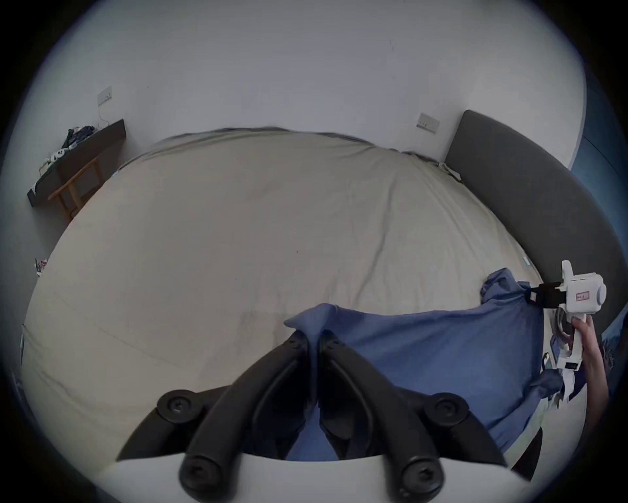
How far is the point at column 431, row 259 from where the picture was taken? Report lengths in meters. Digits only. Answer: 0.365
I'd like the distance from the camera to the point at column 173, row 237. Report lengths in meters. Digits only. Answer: 0.303
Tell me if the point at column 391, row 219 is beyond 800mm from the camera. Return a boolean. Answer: False
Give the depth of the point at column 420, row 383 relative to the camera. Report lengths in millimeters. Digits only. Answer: 189
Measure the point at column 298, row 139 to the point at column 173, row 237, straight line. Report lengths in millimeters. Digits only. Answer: 747
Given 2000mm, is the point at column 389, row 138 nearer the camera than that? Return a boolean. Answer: True
